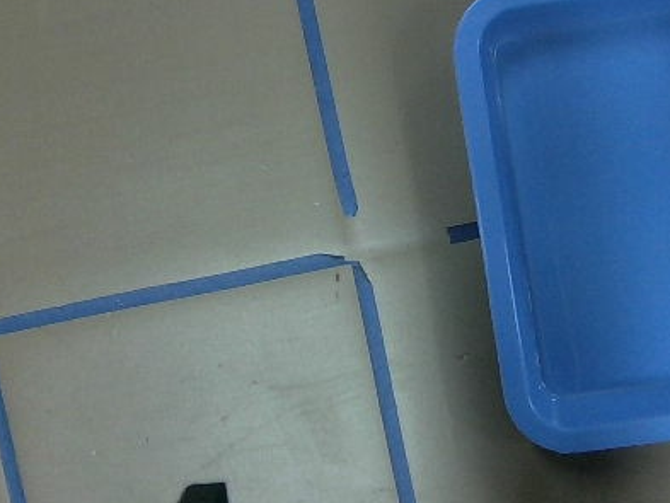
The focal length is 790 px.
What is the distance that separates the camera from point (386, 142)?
471mm

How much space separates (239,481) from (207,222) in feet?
0.529

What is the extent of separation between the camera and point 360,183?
47.5 cm

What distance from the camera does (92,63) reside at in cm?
49.0

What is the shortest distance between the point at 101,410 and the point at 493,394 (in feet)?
0.794

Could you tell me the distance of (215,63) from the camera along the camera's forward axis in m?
0.480

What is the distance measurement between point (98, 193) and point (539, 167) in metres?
0.268

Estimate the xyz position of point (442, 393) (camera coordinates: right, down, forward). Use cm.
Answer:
(6.5, 8.6, 48.1)

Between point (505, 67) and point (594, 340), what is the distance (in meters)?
0.171

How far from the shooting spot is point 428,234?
0.473 metres

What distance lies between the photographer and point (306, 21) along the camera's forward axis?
0.470m

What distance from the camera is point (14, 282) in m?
0.512

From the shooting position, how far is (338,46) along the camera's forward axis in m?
0.469

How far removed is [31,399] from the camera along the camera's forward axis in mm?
518

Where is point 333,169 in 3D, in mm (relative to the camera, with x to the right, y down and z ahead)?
(-1, -49, 477)

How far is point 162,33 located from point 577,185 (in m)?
0.265

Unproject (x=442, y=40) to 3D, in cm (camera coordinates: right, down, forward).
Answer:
(6.3, -12.6, 46.0)

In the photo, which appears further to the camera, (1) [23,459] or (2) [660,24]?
(1) [23,459]

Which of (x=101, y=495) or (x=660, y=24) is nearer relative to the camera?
(x=660, y=24)

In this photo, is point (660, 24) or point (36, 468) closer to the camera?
point (660, 24)

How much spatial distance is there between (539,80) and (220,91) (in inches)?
7.52
